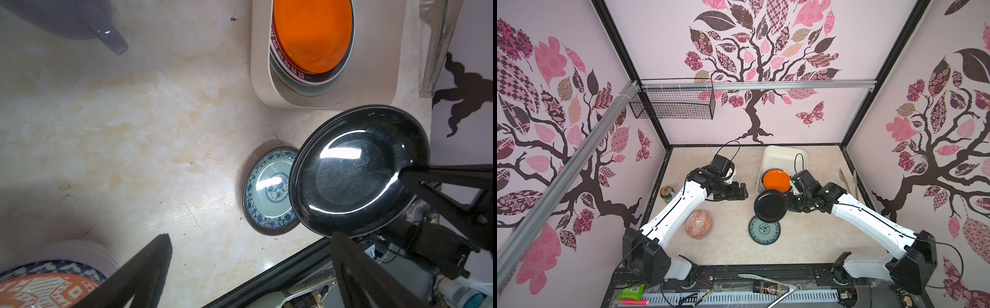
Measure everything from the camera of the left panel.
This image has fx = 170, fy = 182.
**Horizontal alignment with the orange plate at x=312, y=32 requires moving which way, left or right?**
Right.

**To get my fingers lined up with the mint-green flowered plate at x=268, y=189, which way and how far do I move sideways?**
Right 41 millimeters.

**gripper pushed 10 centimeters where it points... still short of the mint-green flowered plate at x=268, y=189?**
Yes.

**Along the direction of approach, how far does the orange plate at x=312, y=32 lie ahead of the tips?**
About 252 millimeters.

